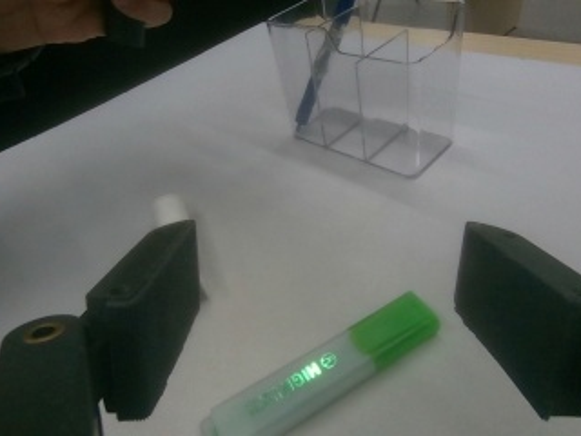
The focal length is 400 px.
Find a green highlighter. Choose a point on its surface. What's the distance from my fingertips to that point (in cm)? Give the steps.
Where the fingertips would meet: at (323, 241), depth: about 11.2 cm
Green highlighter: at (325, 369), depth: about 18.0 cm
Ahead = object depth - fingertip depth = 18.0 - 11.2 = 6.8 cm
Right of the fingertips: about 0.7 cm
Down from the fingertips: about 6.3 cm
Straight-line distance = sqrt(ahead^2 + right^2 + down^2) = sqrt(6.8^2 + 0.7^2 + 6.3^2) = 9.3 cm
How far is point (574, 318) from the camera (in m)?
0.065
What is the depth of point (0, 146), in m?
0.509
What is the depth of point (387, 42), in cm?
28.2
